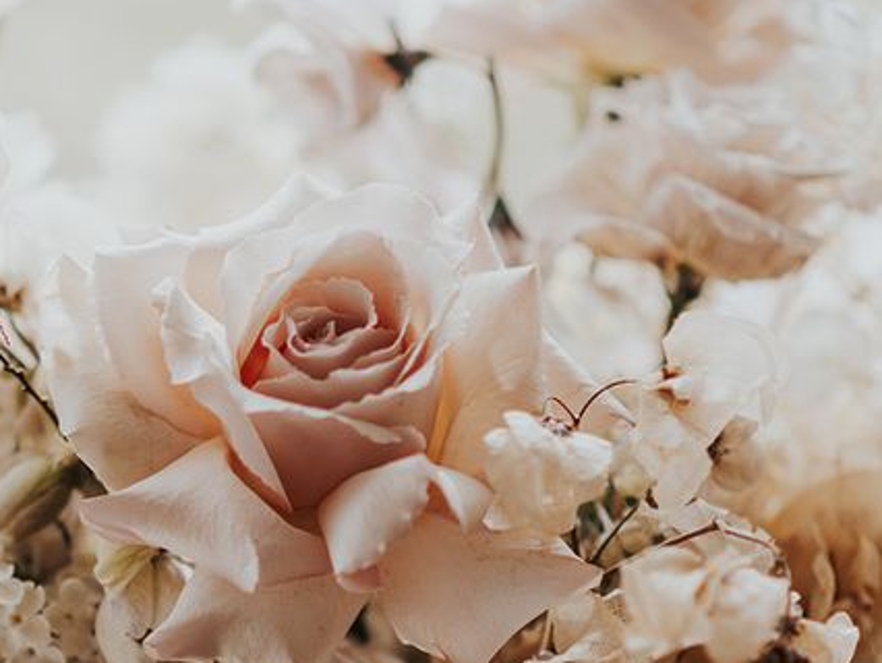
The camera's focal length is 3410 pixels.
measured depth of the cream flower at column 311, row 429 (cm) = 60.2
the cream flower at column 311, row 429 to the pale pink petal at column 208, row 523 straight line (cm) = 2.4
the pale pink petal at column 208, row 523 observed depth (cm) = 60.4
